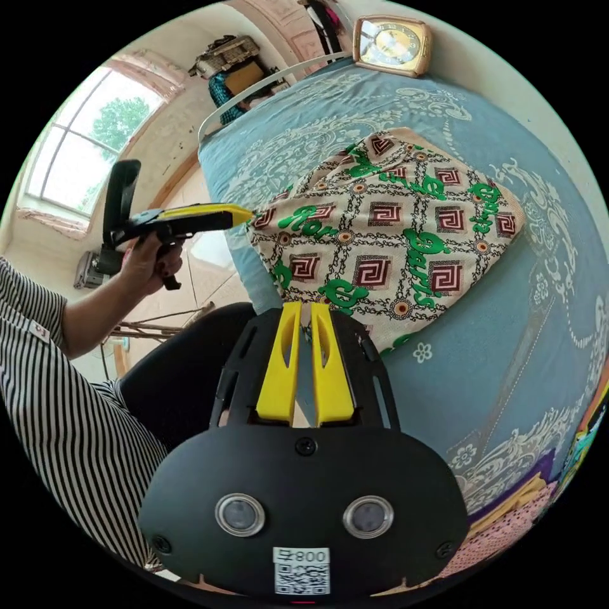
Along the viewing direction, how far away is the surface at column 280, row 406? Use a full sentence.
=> From the lens, the surface at column 280, row 406 is about 0.061 m away.
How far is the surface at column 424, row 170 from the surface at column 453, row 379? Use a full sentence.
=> The surface at column 453, row 379 lies at a distance from the surface at column 424, row 170 of about 0.324 m.
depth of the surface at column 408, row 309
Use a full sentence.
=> The distance from the camera to the surface at column 408, row 309 comes out to 0.199 m.
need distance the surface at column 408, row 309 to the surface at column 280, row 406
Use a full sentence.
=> The direct distance between the surface at column 408, row 309 and the surface at column 280, row 406 works out to 0.197 m.
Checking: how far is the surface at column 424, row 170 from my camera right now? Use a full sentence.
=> The distance between the lens and the surface at column 424, row 170 is 0.202 m.
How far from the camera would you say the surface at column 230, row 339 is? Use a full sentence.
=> The surface at column 230, row 339 is at a depth of 0.276 m.
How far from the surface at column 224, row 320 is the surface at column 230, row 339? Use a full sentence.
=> The distance from the surface at column 230, row 339 to the surface at column 224, row 320 is 0.035 m.
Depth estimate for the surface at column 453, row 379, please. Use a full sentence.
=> From where the picture was taken, the surface at column 453, row 379 is about 0.171 m away.
